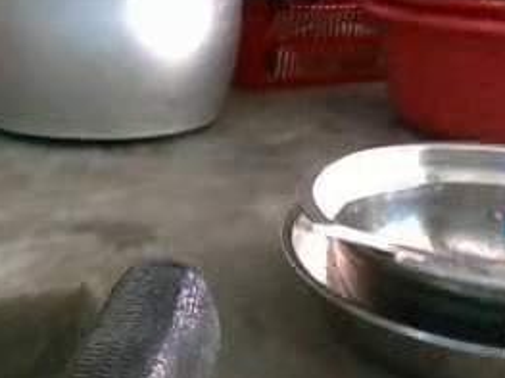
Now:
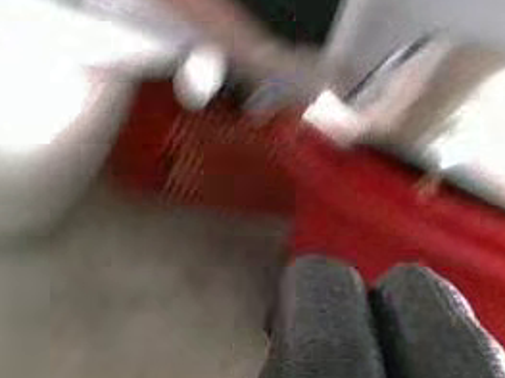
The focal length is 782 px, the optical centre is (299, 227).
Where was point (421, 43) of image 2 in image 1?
out of view
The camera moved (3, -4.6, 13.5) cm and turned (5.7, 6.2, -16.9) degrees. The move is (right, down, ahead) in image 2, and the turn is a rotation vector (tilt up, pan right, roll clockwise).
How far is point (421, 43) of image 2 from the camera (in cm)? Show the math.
Same point in image 1: out of view, so can't triangulate
Depth ≈ 45.9 cm
